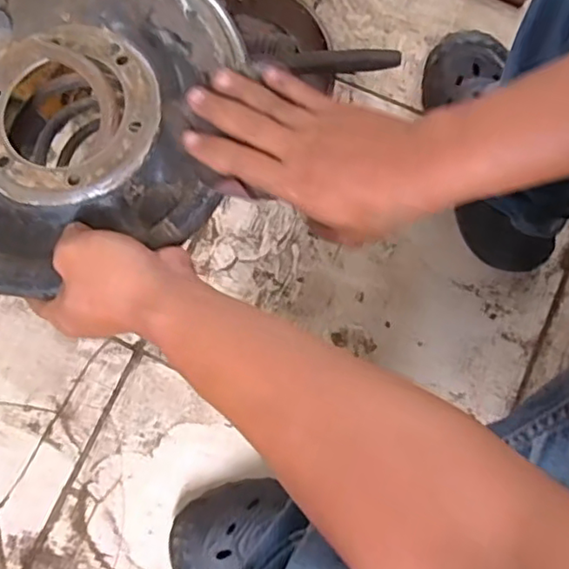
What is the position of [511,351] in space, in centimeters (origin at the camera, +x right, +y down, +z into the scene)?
(25.1, 7.2, 70.0)

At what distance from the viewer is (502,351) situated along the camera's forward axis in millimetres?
701

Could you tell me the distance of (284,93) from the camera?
1.347ft

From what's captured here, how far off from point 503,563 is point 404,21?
2.269 ft

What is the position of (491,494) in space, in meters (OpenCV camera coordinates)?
(0.081, 0.082, 0.251)

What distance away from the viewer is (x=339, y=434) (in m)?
0.274

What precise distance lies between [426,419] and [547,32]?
35.8 cm

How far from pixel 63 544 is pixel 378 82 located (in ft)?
2.120

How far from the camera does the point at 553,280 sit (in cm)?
71.1

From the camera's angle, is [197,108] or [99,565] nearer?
[197,108]

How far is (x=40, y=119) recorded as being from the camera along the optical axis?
0.595 metres

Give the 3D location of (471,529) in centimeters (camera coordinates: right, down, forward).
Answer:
(7.0, 9.1, 23.9)

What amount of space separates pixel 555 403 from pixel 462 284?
1.200 ft

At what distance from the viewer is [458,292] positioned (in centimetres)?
71.4

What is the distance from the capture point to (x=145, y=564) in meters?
0.679

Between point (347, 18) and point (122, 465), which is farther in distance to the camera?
point (347, 18)

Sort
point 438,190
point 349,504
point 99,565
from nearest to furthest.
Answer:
point 349,504 → point 438,190 → point 99,565

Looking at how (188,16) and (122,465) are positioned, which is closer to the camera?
(188,16)

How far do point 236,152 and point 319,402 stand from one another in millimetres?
183

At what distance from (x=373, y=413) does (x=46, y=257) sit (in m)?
0.254

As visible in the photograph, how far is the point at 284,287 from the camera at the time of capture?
716 millimetres

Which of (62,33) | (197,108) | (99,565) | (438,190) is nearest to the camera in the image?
(438,190)

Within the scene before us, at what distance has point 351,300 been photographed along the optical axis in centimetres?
71.4
